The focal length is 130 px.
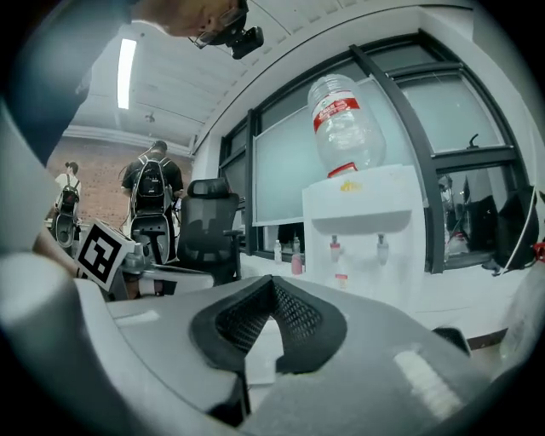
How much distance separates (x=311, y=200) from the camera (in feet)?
1.14

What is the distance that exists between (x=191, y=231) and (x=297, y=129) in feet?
4.54

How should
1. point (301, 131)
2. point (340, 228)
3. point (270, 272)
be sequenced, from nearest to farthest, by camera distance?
point (340, 228)
point (270, 272)
point (301, 131)

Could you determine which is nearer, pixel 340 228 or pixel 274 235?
pixel 340 228

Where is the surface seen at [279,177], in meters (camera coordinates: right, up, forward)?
(0.080, 0.398, 1.332)

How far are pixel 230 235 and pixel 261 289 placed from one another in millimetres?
526

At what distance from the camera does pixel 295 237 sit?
1332 millimetres

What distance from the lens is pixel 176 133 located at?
2.16 meters

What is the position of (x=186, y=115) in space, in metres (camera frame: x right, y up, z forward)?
(-1.604, 1.862, 1.782)

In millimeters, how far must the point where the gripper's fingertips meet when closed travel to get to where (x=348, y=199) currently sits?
264

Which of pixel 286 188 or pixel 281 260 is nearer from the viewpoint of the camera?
pixel 281 260

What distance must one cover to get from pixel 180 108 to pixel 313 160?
247.6 cm

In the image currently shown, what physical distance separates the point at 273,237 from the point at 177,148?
2.79 metres

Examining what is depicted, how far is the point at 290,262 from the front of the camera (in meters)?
1.10

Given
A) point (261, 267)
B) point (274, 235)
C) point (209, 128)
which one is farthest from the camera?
point (209, 128)

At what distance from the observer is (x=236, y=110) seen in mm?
1664

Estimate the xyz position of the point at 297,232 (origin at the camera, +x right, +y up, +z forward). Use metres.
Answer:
(0.263, -0.184, 1.310)

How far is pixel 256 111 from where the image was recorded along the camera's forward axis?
168.6 centimetres

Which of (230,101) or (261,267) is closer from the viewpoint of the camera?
(261,267)

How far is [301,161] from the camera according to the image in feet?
3.81

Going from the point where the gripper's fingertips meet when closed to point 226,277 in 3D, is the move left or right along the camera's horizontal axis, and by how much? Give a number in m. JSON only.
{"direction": "left", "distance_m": 0.251}

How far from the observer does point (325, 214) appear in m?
0.31

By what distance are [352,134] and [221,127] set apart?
2.47 metres

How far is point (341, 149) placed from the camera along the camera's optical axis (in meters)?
0.34

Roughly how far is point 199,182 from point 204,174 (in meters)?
1.20

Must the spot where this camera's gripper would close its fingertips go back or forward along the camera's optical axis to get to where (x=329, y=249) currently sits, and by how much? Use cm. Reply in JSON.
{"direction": "forward", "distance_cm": 22.7}

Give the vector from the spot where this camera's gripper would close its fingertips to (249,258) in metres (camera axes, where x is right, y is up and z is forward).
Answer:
(-0.241, -0.414, 1.230)
